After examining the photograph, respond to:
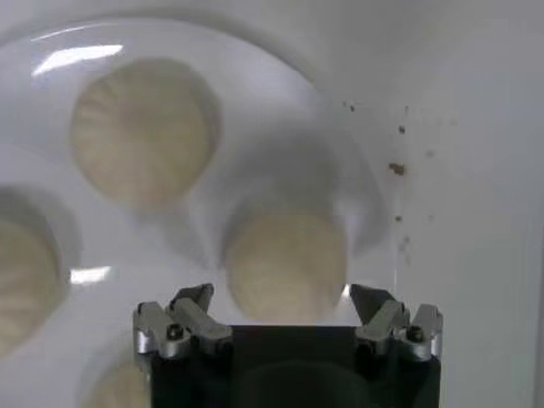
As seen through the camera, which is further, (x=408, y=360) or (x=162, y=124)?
(x=162, y=124)

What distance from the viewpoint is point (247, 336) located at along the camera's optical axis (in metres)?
0.158

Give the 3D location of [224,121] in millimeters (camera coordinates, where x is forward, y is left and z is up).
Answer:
(237, 31, 54)

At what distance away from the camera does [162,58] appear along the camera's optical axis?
0.222 meters

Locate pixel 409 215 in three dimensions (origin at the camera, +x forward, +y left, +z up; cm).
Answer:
(28.0, -10.5, -0.9)

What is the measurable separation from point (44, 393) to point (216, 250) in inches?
5.43

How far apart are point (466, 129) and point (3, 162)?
326 millimetres

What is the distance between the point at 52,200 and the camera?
21.9cm

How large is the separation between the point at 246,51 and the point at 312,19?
58mm

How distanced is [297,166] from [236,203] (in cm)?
4.9

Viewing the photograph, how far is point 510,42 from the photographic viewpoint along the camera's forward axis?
299 mm

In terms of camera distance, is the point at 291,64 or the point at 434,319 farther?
the point at 291,64

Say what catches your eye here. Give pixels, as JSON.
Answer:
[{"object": "back baozi", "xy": [286, 265]}]

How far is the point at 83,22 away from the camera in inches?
8.59

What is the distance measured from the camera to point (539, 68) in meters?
0.307

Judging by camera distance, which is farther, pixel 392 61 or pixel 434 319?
pixel 392 61

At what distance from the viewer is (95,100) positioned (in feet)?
0.710

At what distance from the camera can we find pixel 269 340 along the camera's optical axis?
15.5cm
